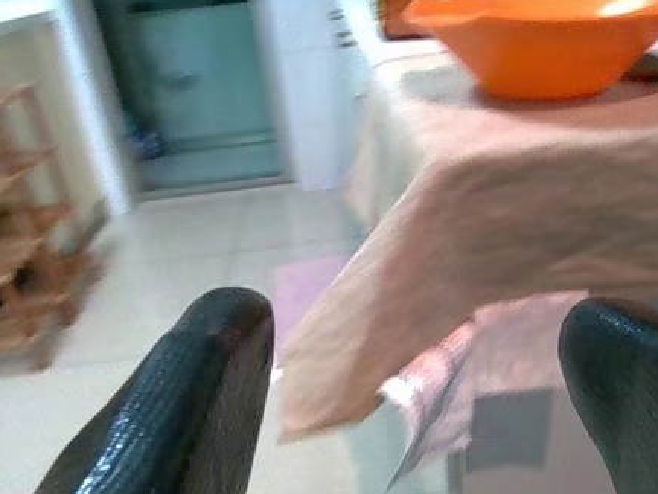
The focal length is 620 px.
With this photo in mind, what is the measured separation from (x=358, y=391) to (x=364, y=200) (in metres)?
0.267

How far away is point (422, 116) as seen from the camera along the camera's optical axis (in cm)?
41.2

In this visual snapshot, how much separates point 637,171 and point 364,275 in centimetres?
16.0

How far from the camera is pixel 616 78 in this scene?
1.315ft

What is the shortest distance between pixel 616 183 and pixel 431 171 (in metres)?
0.102

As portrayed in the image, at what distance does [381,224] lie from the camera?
352 millimetres

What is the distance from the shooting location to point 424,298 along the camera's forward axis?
13.14 inches

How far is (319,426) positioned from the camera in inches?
13.06

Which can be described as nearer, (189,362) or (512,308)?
(189,362)

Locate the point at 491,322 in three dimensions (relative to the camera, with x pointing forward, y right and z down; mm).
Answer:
(362, 96, 45)

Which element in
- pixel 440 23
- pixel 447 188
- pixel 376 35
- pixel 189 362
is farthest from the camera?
pixel 376 35

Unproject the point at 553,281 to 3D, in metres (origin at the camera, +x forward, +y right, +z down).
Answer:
(0.359, 0.133, 0.021)

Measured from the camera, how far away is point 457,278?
1.121 ft

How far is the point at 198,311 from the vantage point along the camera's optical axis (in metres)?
0.089

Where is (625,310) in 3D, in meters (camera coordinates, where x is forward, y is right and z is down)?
(0.087, 0.043, 0.009)

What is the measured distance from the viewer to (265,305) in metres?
0.101

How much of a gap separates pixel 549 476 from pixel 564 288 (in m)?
0.197

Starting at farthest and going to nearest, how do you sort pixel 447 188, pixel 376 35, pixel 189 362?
1. pixel 376 35
2. pixel 447 188
3. pixel 189 362

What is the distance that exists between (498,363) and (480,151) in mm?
127

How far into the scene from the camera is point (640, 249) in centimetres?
34.5

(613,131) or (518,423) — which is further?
(518,423)

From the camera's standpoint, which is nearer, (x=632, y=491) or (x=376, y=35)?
(x=632, y=491)
